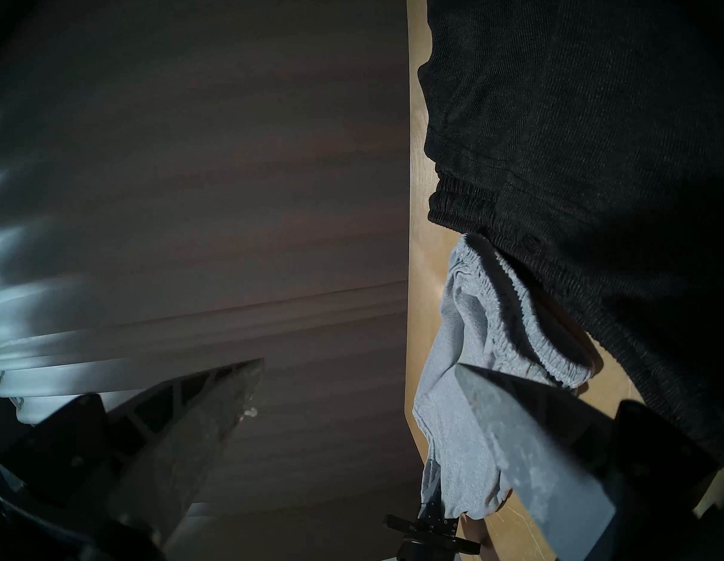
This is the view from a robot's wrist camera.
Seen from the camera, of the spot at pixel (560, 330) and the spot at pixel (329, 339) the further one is the spot at pixel (329, 339).
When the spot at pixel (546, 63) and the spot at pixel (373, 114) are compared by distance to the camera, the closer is the spot at pixel (546, 63).
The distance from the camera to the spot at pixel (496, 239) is 20.9 cm.
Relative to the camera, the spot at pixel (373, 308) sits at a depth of 116.0 cm.
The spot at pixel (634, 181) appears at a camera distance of 9.7 cm.
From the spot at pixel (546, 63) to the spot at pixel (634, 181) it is 6.7 cm.
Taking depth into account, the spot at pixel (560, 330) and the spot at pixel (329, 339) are 106.7 cm apart.
